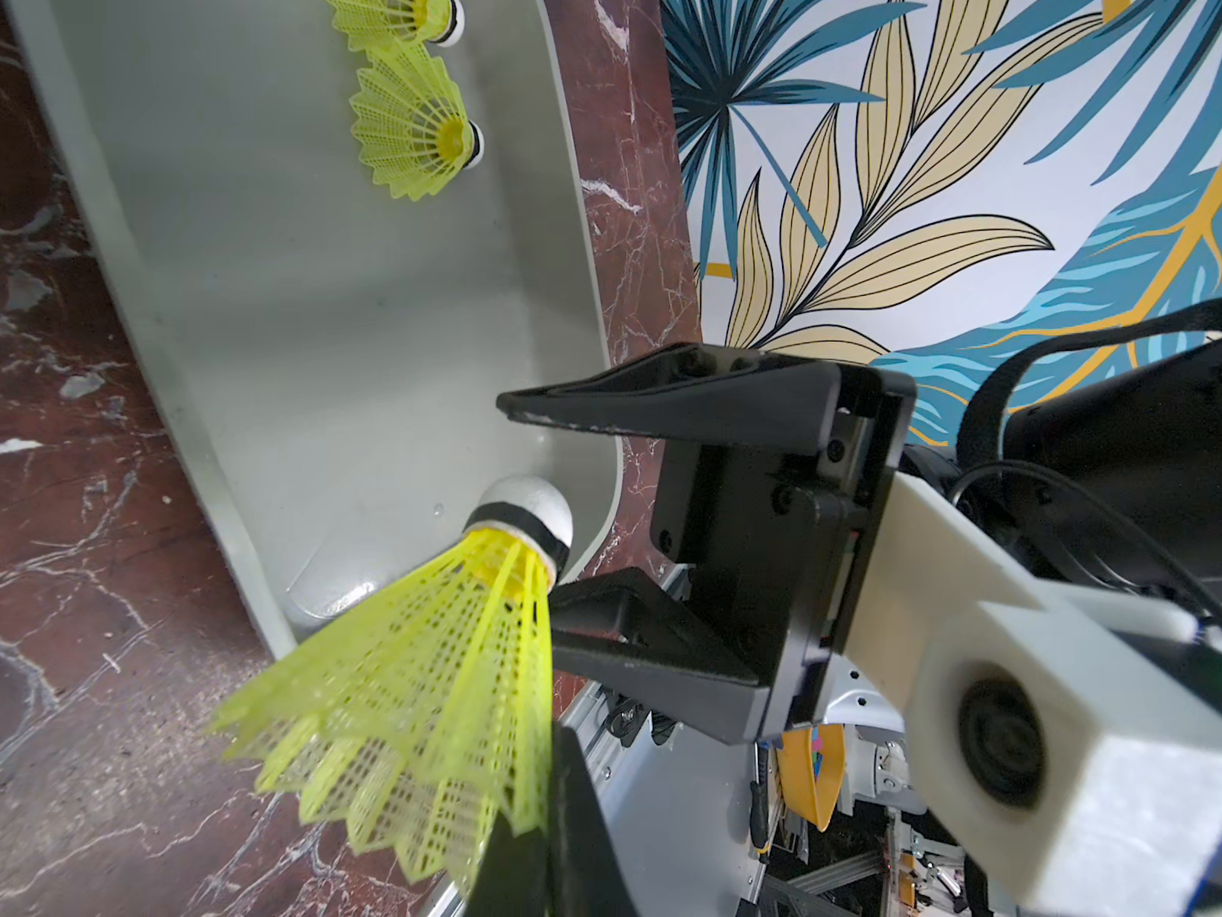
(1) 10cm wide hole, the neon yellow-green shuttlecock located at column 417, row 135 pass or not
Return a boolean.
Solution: True
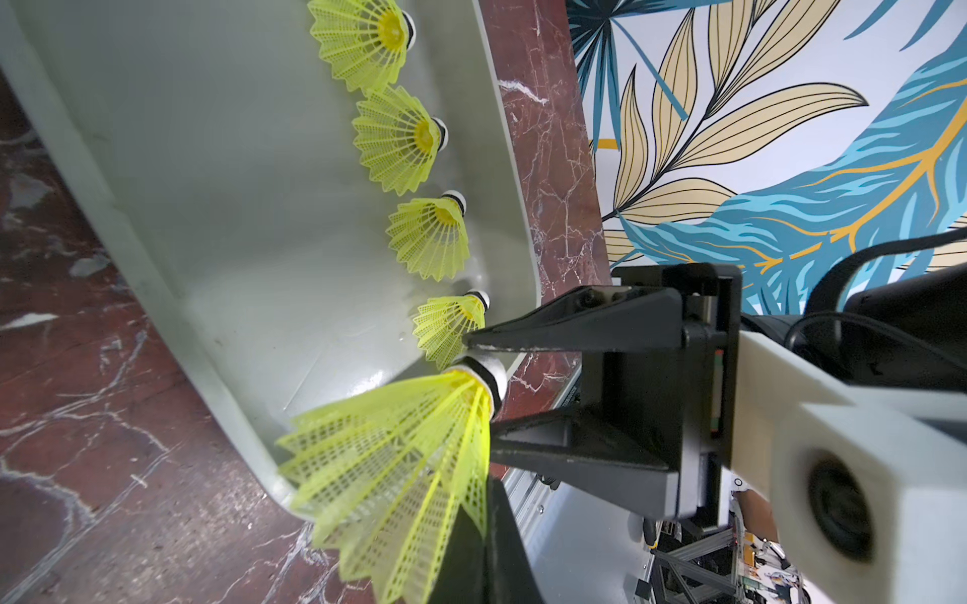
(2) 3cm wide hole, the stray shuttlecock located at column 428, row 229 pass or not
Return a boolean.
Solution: False
